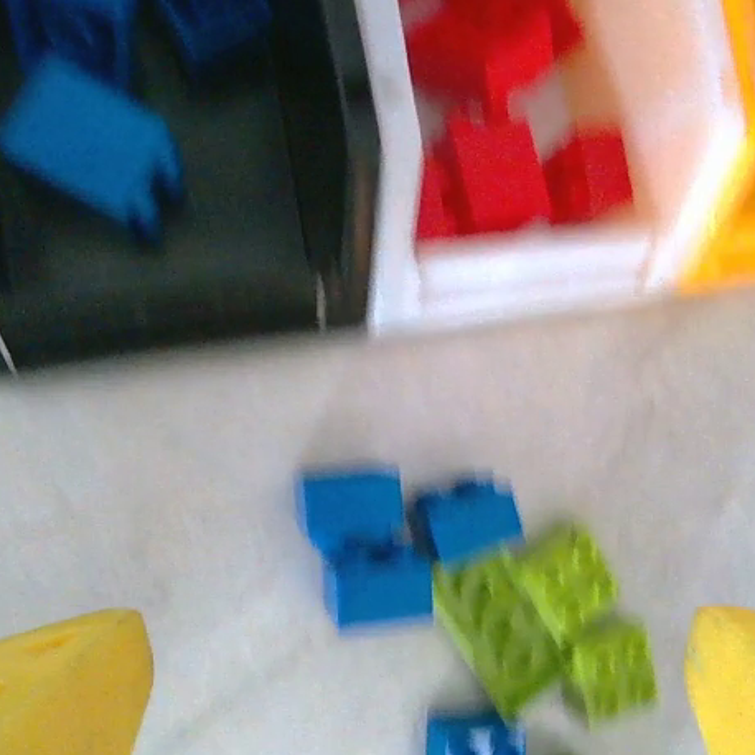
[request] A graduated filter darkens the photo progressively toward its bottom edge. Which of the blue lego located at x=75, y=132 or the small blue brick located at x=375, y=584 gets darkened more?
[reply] The small blue brick.
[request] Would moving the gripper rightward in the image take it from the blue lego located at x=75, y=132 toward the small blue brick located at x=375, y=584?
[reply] Yes.
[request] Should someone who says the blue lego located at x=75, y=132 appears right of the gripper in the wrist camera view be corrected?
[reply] Yes.
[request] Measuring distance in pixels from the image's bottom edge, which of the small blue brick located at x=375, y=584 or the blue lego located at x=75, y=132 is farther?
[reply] The blue lego.
